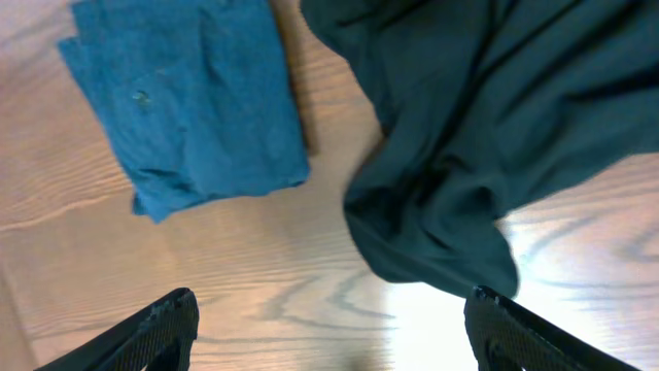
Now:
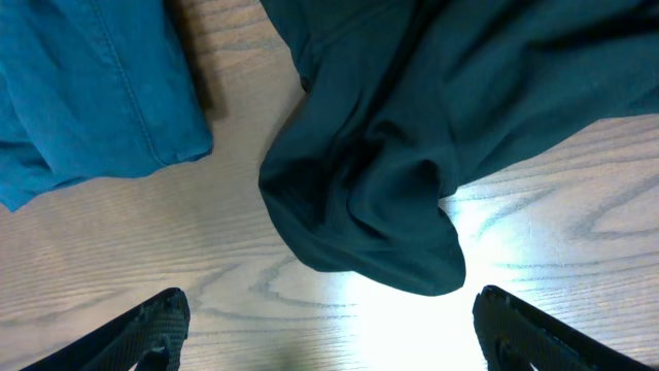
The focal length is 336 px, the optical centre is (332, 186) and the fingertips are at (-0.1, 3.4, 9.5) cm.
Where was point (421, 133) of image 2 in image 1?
[479, 163]
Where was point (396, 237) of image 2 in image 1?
[459, 248]
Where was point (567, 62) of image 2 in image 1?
[598, 109]
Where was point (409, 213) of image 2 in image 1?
[469, 228]
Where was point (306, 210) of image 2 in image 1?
[384, 226]
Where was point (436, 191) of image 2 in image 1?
[490, 212]
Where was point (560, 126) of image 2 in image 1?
[596, 160]
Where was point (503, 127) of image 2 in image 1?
[546, 161]
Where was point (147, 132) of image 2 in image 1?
[271, 163]
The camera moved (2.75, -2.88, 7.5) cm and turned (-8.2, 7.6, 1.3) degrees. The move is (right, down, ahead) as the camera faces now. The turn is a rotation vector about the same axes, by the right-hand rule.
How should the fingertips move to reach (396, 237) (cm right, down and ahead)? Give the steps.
Match in image 1: (459, 248)
Lens distortion: small
Without the rotation = (459, 248) rotated by (8.2, -7.6, -1.3) degrees = (409, 195)
Shift in y = 195 - 237 = -42 px
Pixels from centre = 195 - 186 = 9 px
Depth = (focal length * move down - pixels from centre * move ahead) / shift = (336 * (-2.88) - 9 * 7.5) / (-42) = (-967.68 - 67.5) / (-42) = -1035.18 / (-42) = 24.6 cm
Right of the camera = (x - centre x) * depth / focal length = (396 - 332) * 24.6 / 336 = 4.7 cm
Down from the camera = (y - centre y) * depth / focal length = (237 - 186) * 24.6 / 336 = 3.7 cm
Offset = (right, down, depth) - fingertips = (4.7, 3.7, 24.6) - (-0.1, 3.4, 9.5) = (4.8, 0.3, 15.1) cm
Between the fingers? no
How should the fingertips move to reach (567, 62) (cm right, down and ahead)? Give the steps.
Match in image 1: (598, 109)
Lens distortion: small
Without the rotation = (598, 109) rotated by (8.2, -7.6, -1.3) degrees = (539, 60)
Shift in x = 539 - 567 = -28 px
Pixels from centre = 539 - 332 = 207 px
Depth = (focal length * move right - pixels from centre * move ahead) / shift = (336 * 2.75 - 207 * 7.5) / (-28) = (924 - 1552.5) / (-28) = -628.5 / (-28) = 22.4 cm
Right of the camera ≈ 15.9 cm
Down from the camera ≈ -8.4 cm
Offset = (right, down, depth) - fingertips = (15.9, -8.4, 22.4) - (-0.1, 3.4, 9.5) = (16.0, -11.8, 12.9) cm
Between the fingers? no
